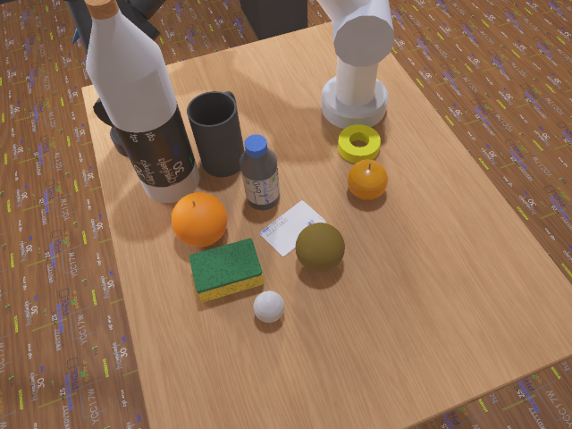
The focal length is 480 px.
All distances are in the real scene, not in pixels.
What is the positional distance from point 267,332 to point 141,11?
511 mm

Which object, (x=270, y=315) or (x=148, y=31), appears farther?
(x=148, y=31)

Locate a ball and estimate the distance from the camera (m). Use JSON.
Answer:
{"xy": [268, 307], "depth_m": 0.597}

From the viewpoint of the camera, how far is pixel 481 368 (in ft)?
1.904

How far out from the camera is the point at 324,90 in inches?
31.93

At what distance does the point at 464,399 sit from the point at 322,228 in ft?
0.870

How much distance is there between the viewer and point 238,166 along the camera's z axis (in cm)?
75.8

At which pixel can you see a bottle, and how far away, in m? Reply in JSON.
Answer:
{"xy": [259, 173], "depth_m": 0.653}

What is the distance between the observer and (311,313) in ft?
2.068

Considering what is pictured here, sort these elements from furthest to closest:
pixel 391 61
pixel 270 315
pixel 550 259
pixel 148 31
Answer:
pixel 391 61
pixel 148 31
pixel 550 259
pixel 270 315

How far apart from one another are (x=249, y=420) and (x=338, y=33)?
1.673ft

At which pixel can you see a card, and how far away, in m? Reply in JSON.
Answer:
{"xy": [290, 227], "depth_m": 0.704}

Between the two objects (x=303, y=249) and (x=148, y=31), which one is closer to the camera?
(x=303, y=249)

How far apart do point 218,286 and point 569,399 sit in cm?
101.0

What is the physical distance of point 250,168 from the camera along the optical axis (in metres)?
0.651

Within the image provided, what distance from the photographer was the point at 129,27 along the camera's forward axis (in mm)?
532

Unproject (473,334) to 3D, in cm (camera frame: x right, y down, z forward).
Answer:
(23.7, 15.2, 60.4)

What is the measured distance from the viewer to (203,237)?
648 millimetres

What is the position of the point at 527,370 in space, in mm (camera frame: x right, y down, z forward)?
(293, 189, 576)

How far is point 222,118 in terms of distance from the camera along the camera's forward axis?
2.456 ft
